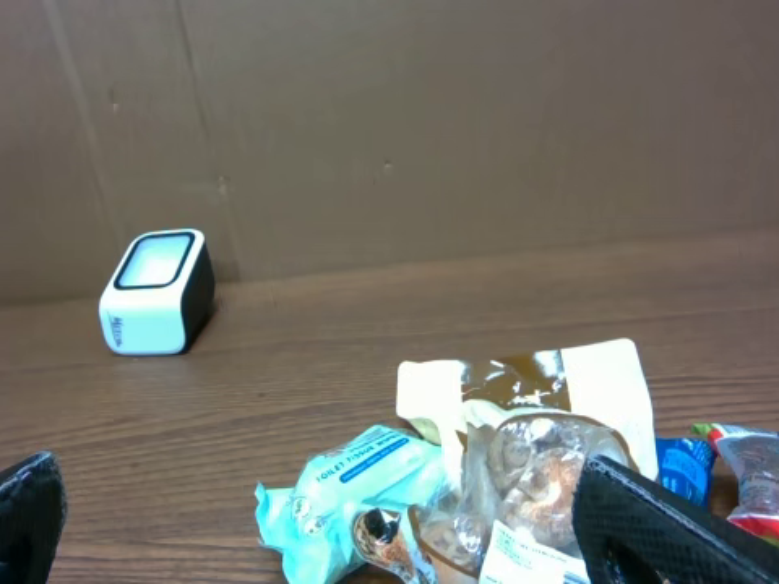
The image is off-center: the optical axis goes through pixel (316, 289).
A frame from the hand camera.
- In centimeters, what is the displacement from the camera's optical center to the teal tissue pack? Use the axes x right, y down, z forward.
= [2.5, 10.2, 28.4]
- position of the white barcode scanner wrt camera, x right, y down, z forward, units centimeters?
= [-15.3, 0.3, 50.5]
